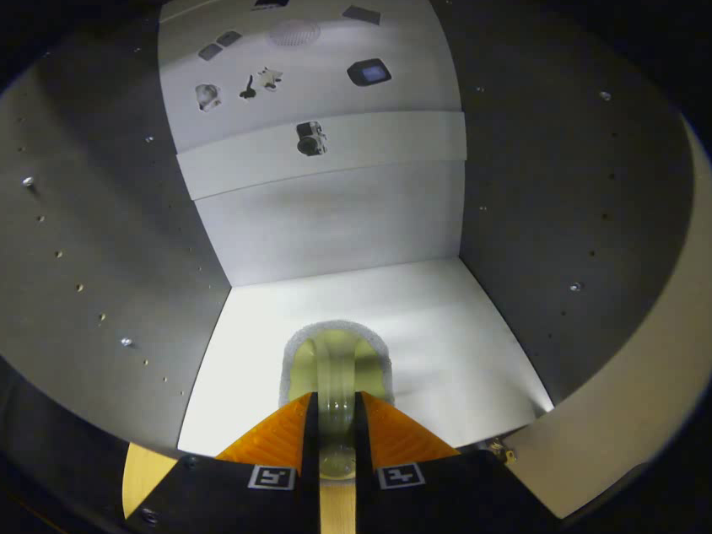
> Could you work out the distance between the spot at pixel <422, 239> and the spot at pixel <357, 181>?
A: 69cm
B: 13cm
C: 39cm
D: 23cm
B
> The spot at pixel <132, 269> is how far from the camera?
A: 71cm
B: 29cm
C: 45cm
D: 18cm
D
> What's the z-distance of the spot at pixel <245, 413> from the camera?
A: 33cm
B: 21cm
B
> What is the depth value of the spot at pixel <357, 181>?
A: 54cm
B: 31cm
B
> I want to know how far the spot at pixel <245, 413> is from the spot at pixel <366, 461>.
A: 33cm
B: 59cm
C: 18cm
C
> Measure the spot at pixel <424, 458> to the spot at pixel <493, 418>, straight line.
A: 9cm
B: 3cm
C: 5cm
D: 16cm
D
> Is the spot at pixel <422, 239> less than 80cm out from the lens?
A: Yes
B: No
A
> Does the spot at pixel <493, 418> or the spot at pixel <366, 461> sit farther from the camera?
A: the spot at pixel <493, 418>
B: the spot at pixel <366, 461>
A
